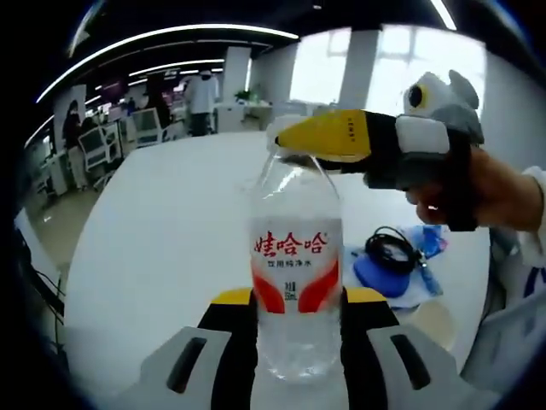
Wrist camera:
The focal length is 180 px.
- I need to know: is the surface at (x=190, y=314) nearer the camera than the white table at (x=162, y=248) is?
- yep
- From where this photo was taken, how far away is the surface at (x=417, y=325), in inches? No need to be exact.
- approx. 7 in
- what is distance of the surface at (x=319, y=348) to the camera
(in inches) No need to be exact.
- approx. 3 in
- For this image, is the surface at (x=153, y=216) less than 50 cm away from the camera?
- yep
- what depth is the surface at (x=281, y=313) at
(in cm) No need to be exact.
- approx. 8 cm
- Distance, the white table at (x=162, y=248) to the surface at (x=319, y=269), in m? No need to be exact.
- approx. 0.28 m
